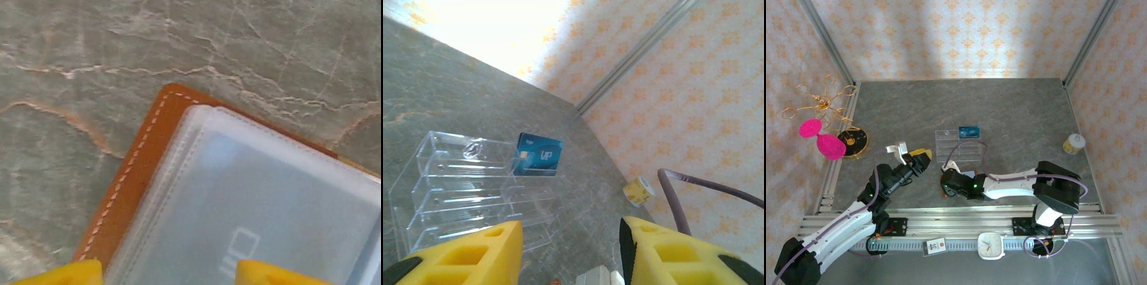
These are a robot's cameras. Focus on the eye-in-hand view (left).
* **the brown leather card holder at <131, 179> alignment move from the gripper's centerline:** Left by 0.012m, up by 0.001m.
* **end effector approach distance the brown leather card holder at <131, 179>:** 0.041m.
